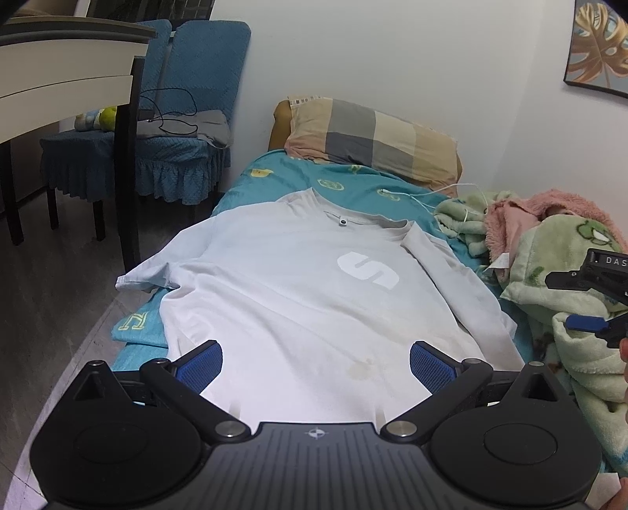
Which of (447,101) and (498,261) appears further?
(447,101)

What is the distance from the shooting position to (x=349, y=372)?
26.9 cm

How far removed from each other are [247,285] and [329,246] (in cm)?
15.8

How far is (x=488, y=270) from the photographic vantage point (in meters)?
0.598

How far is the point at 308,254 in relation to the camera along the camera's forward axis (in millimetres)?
433

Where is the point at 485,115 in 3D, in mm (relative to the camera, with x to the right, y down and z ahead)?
(835, -786, 1116)

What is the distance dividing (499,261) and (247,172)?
2.292 ft

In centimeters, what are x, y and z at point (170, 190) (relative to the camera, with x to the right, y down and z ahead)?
(-52.8, -30.1, 93.2)

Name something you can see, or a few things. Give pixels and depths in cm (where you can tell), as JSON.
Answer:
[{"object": "bed", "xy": [353, 184], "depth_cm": 83.8}, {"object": "shirt", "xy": [298, 298], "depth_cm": 36.2}, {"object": "worktop", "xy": [67, 90]}, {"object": "pillow", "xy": [373, 139], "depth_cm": 98.9}]

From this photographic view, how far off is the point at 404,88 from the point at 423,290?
3.626 feet

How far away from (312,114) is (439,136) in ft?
1.825

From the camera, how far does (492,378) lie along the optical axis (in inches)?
3.26

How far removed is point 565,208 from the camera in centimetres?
50.2

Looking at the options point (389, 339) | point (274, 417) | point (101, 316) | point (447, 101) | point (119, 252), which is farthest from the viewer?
point (447, 101)

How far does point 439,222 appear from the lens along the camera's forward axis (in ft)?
2.759

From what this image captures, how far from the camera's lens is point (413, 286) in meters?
0.430

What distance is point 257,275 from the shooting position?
1.242 ft

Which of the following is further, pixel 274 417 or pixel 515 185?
pixel 515 185
